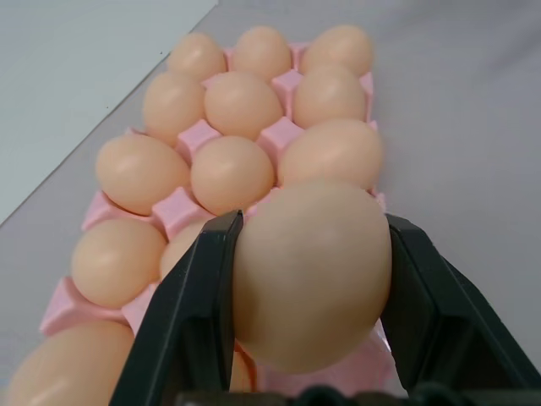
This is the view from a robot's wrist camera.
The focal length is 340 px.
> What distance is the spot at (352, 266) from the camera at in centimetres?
From the lens, the spot at (352, 266) is about 7.3 centimetres away.
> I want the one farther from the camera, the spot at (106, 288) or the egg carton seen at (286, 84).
Of the two, the spot at (106, 288) and the egg carton seen at (286, 84), the farther is the egg carton seen at (286, 84).
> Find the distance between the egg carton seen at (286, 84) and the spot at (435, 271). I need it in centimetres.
The real-world distance between the egg carton seen at (286, 84) and the spot at (435, 271) is approximately 14.1 centimetres.
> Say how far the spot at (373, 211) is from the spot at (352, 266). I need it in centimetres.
The distance separating the spot at (373, 211) and the spot at (352, 266) is roughly 1.6 centimetres.
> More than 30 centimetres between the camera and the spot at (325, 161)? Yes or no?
No.
